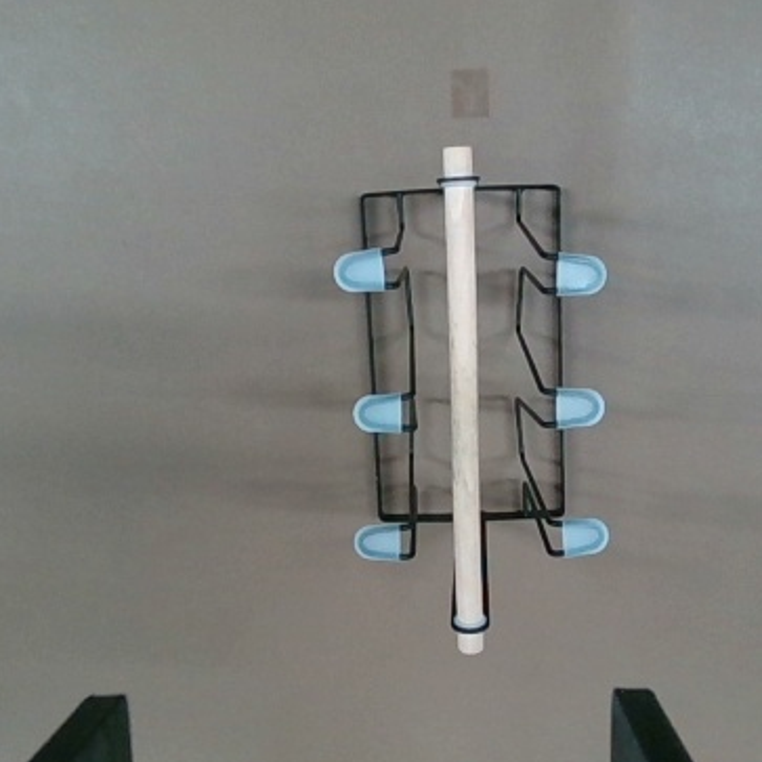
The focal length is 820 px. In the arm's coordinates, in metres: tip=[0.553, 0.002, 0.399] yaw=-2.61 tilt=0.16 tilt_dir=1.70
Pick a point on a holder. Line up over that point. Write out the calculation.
Holder: at (462, 391)
Spot straight below the gripper: (448, 351)
Error right in the picture ≈ 0.013 m
Error up in the picture ≈ 0.012 m (as if seen from straight overhead; perspective puts the point's pixel below the landing spot)
Picture right, in the arm's axes = (cos(yaw), sin(yaw)) = (cos(-2.61), sin(-2.61)) = (-0.862, -0.507)
Picture up, in the arm's axes = (-sin(yaw), cos(yaw)) = (0.507, -0.862)
Move = error right * picture right + error up * picture up = 0.013 * (-0.862, -0.507) + 0.012 * (0.507, -0.862) = (-0.005, -0.017) m
Goal = tip + move = (0.553, 0.002) + (-0.005, -0.017) = (0.548, -0.015) m
Distance to move = sqrt((-0.005)^2 + (-0.017)^2) = 0.018 m
Lined up before moving (within 0.02 m)? 0.018 < 0.02, so yes
